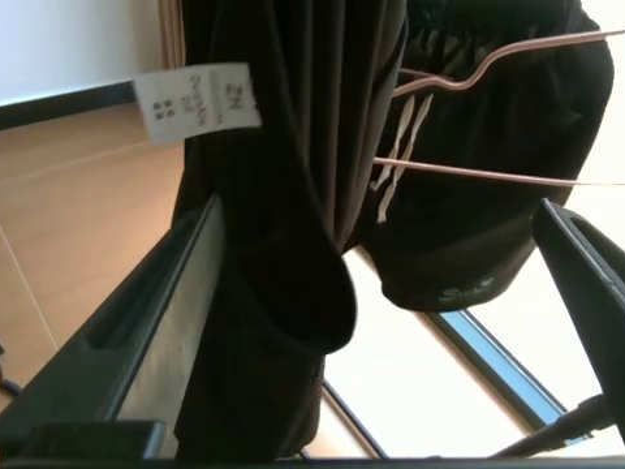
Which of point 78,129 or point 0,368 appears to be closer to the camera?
point 0,368

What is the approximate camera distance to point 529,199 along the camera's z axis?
554 millimetres

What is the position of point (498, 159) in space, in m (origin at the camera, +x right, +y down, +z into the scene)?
(0.240, -0.097, 0.527)

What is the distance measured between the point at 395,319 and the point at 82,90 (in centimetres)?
138.9

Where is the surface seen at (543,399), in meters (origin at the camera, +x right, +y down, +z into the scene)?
(0.733, 0.523, 1.275)

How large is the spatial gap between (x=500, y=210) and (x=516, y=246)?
0.081m

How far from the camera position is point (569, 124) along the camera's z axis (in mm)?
476

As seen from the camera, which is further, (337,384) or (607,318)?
(337,384)

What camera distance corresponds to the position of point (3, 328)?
1158 millimetres

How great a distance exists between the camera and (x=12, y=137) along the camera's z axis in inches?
60.37

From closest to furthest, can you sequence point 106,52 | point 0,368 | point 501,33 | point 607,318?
point 607,318 < point 501,33 < point 0,368 < point 106,52

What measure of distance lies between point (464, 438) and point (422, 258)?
0.850 metres

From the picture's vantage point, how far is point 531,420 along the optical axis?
4.143 ft

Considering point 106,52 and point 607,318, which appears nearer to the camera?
point 607,318

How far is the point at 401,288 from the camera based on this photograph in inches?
27.92

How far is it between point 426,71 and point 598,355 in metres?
0.401

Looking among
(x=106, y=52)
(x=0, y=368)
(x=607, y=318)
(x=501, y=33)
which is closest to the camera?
(x=607, y=318)

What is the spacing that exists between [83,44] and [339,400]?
1.434 m

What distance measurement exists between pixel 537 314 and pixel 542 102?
3.169ft

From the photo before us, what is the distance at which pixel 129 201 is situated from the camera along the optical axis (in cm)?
149.4

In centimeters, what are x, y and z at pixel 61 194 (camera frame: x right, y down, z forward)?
(-81.3, -13.0, 144.2)

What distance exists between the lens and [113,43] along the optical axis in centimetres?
154.0

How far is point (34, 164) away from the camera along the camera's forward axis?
148.6 centimetres
